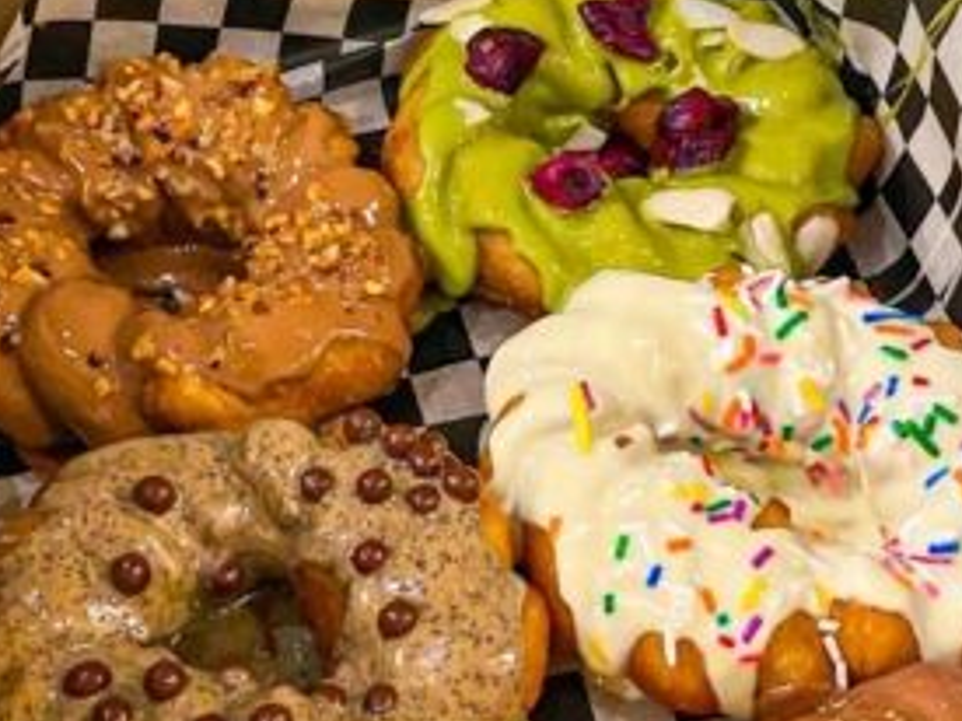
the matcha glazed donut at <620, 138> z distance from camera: 0.514 m
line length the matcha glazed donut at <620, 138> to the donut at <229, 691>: 0.136 m
